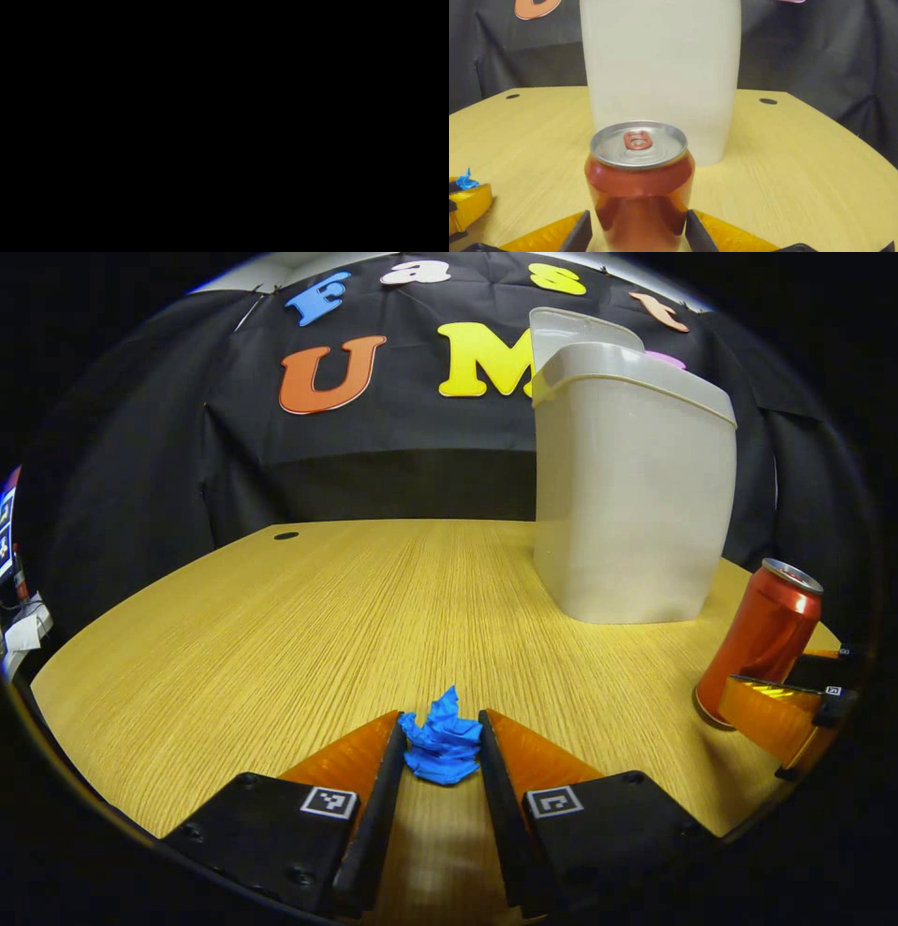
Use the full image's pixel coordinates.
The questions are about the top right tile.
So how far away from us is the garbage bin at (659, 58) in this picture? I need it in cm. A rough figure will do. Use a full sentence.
The camera sees the garbage bin at (659, 58) at a depth of 22 cm.

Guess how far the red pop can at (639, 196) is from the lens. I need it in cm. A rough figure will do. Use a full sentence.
From the lens, the red pop can at (639, 196) is about 10 cm away.

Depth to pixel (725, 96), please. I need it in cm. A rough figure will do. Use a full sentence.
The distance between the lens and pixel (725, 96) is 25 cm.

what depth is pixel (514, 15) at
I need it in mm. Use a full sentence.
Pixel (514, 15) lies at roughly 580 mm from the camera.

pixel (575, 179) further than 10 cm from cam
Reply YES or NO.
YES.

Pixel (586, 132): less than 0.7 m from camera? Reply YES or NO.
YES.

